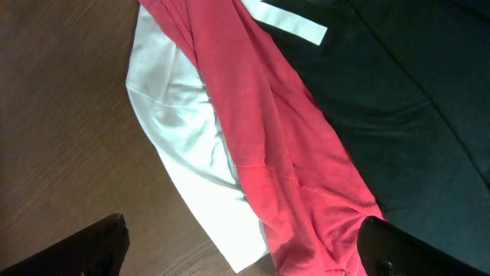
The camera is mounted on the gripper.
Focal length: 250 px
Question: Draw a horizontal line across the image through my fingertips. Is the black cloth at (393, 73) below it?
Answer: no

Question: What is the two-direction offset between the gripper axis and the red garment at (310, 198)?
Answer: right by 6.1 cm, down by 7.4 cm

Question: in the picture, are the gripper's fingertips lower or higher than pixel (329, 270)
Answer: higher

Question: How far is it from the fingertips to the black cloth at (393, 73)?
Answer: 18.1 cm

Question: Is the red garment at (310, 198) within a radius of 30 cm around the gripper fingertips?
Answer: yes

